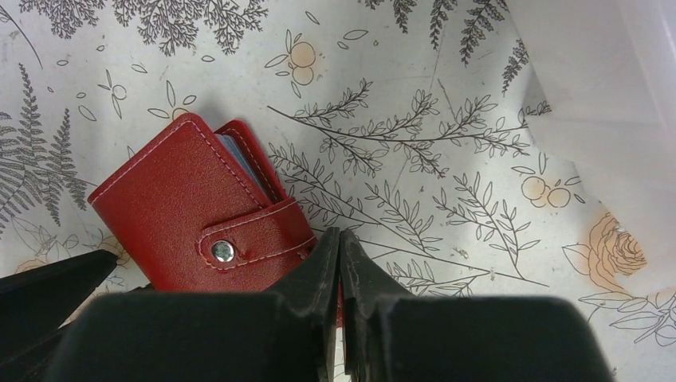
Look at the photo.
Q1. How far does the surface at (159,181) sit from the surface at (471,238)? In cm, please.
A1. 13.0 cm

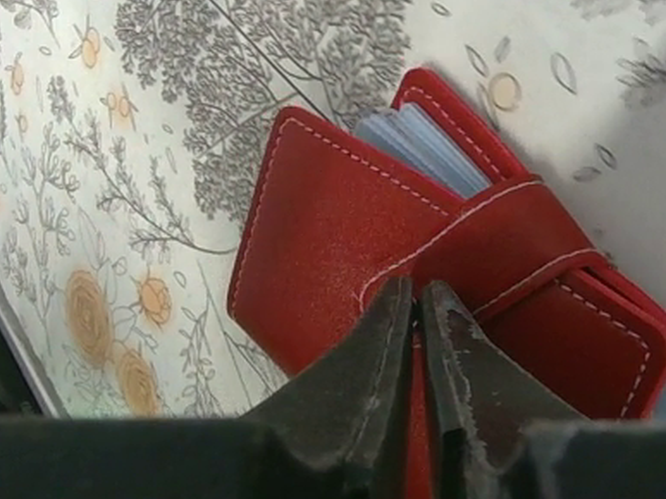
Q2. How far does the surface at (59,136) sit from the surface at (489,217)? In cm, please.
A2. 18.4 cm

